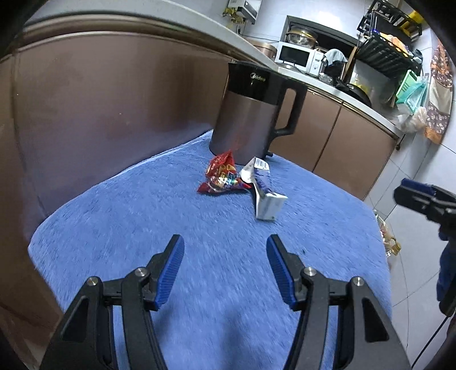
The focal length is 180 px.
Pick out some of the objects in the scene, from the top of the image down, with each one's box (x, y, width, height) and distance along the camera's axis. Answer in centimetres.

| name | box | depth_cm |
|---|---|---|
| white microwave oven | [275, 42, 49, 35] | 105.3 |
| electric kettle | [209, 62, 98, 103] | 33.4 |
| black wok | [335, 80, 37, 28] | 73.3 |
| red snack bag | [197, 150, 54, 43] | 31.2 |

